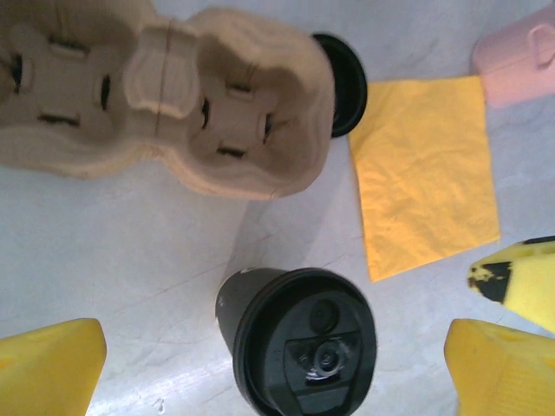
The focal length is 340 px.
Of the cup located at <299, 343> and the loose black lid located at <348, 79>, the one sitting further away is the loose black lid.
Between the point at <425, 329> and the brown pulp carrier located at <174, 87>, the one that lies farther from the camera is the point at <425, 329>.
In camera coordinates, the point at <499, 365> has a depth of 7.3 centimeters.
Taking depth into account, the brown pulp carrier located at <174, 87> and the loose black lid located at <348, 79> are 19.3 centimeters apart.
The point at <82, 101> appears at a camera distance of 20.0 centimeters.
Of the point at <409, 151> and the point at <523, 134>, the one farther from the camera is the point at <523, 134>.
